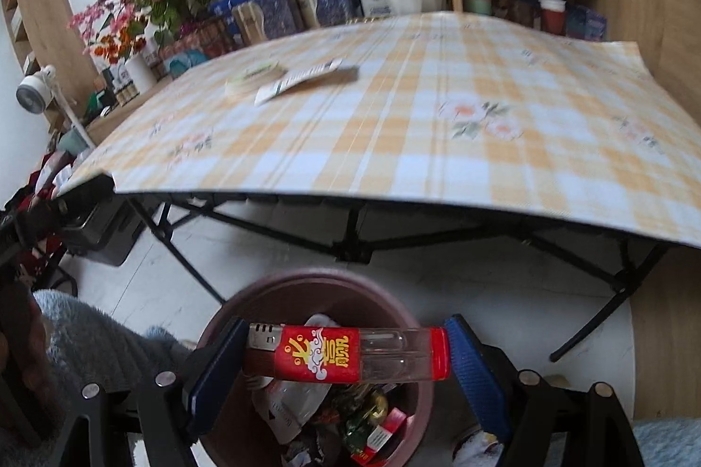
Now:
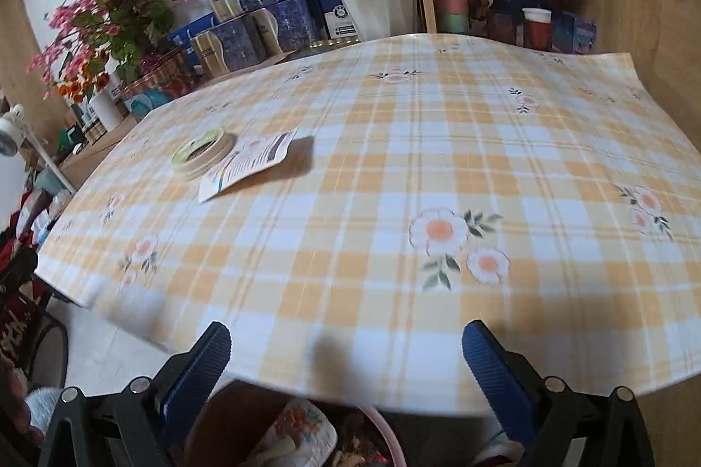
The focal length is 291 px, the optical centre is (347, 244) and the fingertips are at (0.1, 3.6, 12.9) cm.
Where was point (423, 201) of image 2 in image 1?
[450, 95]
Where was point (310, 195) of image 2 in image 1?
[358, 93]
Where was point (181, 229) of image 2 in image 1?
[238, 120]
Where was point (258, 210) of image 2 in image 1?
[313, 101]
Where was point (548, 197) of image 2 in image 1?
[549, 105]
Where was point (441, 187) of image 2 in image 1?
[464, 90]
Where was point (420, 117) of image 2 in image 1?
[446, 59]
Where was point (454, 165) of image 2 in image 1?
[474, 82]
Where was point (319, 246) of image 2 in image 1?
[367, 116]
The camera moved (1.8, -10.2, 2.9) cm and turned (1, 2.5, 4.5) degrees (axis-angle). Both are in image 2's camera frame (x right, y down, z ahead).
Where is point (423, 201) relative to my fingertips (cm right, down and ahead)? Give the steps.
In image 1: (450, 95)
Lens distortion: too large to triangulate
Depth by eye ≈ 19.6 cm
Right of the camera ≈ 5.3 cm
Down from the camera ≈ -3.0 cm
From the fingertips = (right, down, depth) - fingertips = (5.3, -3.0, 19.6) - (0.1, 3.6, 12.9) = (5.2, -6.6, 6.7) cm
Is that point where the fingertips would close? no
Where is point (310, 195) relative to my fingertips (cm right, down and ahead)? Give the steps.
In image 1: (358, 93)
Lens distortion: too large to triangulate
Depth by eye ≈ 22.4 cm
Right of the camera = (x - centre x) · depth / focal length = (310 - 347) · 22.4 / 291 = -2.8 cm
Down from the camera = (y - centre y) · depth / focal length = (195 - 244) · 22.4 / 291 = -3.8 cm
From the fingertips = (right, down, depth) - fingertips = (-2.8, -3.8, 22.4) - (0.1, 3.6, 12.9) = (-2.9, -7.4, 9.5) cm
Is that point where the fingertips would close? no
